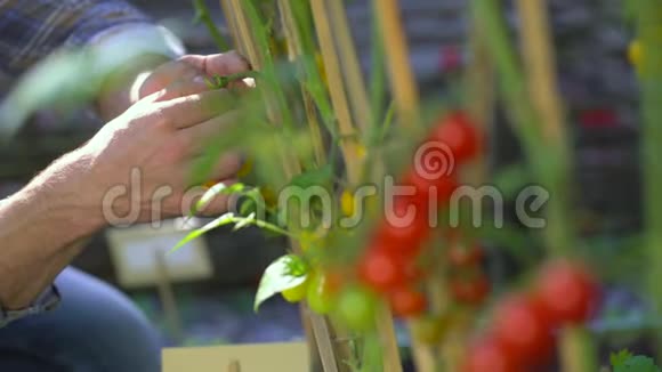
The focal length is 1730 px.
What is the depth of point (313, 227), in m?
1.354
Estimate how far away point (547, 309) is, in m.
0.884
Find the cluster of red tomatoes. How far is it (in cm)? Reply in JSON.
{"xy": [414, 231], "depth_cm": 96.1}
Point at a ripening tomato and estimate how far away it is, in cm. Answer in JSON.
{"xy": [523, 330], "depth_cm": 89.3}
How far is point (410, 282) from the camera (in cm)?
97.0
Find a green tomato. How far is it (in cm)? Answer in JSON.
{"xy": [357, 308], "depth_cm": 102.2}
